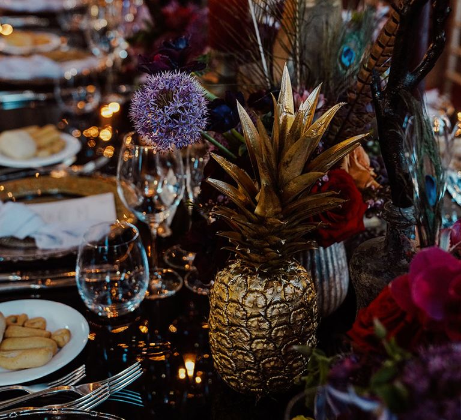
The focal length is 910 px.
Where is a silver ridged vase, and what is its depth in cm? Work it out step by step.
Position in the image: (328, 275)
Opposite edges: (323, 248), (333, 311)
Apparent span = sqrt((333 - 323)**2 + (311 - 248)**2) = 64 px
Physical span ~ 7.2 cm
Distance from the camera = focal length * physical span / apparent span = 910 * 7.2 / 64 = 102.4 cm
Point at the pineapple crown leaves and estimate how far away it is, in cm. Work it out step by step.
Position in the image: (279, 179)
Opposite edges: (252, 264), (319, 86)
Apparent span = sqrt((319 - 252)**2 + (264 - 86)**2) = 190 px
Physical span ~ 17.9 cm
Distance from the camera = focal length * physical span / apparent span = 910 * 17.9 / 190 = 85.7 cm
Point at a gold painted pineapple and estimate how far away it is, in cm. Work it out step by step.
Position in the image: (270, 245)
Opposite edges: (248, 391), (287, 72)
Apparent span = sqrt((287 - 248)**2 + (391 - 72)**2) = 321 px
Physical span ~ 31.0 cm
Distance from the camera = focal length * physical span / apparent span = 910 * 31.0 / 321 = 87.9 cm
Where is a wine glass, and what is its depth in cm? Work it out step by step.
Position in the image: (152, 198)
Opposite edges: (136, 134), (166, 296)
Apparent span = sqrt((166 - 136)**2 + (296 - 134)**2) = 165 px
Physical span ~ 20.8 cm
Distance from the camera = focal length * physical span / apparent span = 910 * 20.8 / 165 = 114.7 cm
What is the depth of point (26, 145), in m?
1.53
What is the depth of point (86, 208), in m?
1.31
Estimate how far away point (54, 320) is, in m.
1.03
